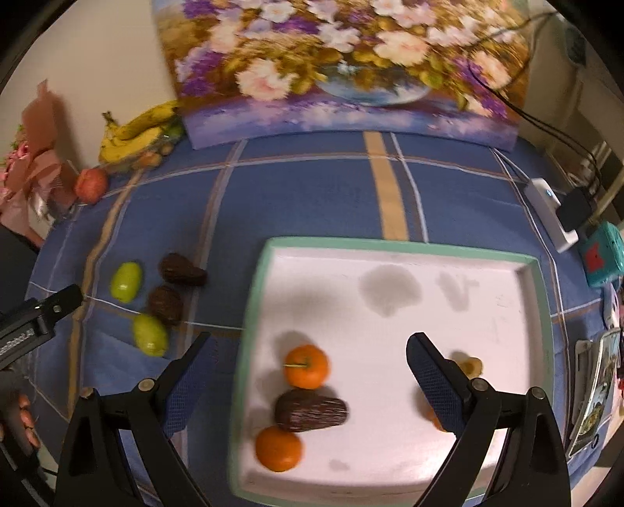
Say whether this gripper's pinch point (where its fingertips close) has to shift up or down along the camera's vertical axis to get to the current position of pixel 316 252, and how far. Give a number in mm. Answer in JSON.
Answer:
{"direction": "up", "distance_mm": 51}

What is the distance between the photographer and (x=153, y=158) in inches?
13.21

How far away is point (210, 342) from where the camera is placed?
3.76 inches

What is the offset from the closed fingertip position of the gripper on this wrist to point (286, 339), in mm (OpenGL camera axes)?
(-22, -25, -69)

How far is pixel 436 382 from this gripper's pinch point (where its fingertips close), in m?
0.07

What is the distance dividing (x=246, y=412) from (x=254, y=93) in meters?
0.40

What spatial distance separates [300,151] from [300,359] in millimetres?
267

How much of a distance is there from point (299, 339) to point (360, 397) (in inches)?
2.80

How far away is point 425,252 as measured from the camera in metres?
0.20

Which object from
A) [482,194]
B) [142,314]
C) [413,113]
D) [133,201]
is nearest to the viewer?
[142,314]

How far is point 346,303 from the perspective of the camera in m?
0.21

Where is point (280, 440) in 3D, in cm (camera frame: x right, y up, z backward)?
(-2.2, -12.5, -13.8)

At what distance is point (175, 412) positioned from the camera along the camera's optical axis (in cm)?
6.0

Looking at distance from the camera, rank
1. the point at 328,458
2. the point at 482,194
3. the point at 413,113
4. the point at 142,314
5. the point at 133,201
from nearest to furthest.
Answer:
1. the point at 328,458
2. the point at 142,314
3. the point at 482,194
4. the point at 413,113
5. the point at 133,201

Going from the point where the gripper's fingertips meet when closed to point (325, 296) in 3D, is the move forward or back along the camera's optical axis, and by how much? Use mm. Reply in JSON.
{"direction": "forward", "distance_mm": 83}

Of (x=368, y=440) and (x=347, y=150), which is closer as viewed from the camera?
(x=368, y=440)

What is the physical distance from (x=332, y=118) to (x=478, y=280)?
29.5cm

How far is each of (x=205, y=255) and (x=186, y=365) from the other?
19.1 cm

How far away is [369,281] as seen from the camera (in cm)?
21.4

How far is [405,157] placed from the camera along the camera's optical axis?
0.28 meters

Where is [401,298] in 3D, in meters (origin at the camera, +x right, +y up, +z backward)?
(0.081, -0.027, -0.204)

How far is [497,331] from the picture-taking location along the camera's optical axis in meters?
0.18

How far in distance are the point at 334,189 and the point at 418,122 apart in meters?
0.20

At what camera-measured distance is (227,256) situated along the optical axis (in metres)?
0.24

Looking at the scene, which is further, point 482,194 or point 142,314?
point 482,194

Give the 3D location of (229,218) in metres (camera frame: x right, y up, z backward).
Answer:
(-0.095, 0.057, -0.262)

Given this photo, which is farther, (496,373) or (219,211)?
(219,211)
